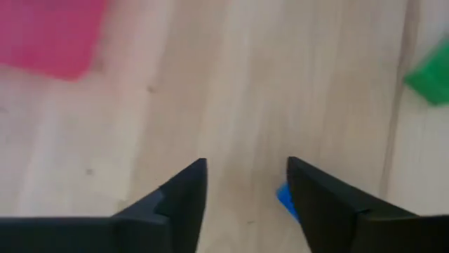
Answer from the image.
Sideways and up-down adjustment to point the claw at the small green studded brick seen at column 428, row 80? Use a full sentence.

Lining up the fingers on the small green studded brick seen at column 428, row 80 means moving them 5.1 inches to the right and 1.3 inches up.

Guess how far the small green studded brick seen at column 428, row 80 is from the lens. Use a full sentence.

From the viewpoint of this photo, the small green studded brick seen at column 428, row 80 is 6.1 inches away.

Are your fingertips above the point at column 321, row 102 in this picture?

No.

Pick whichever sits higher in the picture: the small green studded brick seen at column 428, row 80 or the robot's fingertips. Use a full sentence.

In the picture, the small green studded brick seen at column 428, row 80 appears higher than the robot's fingertips.

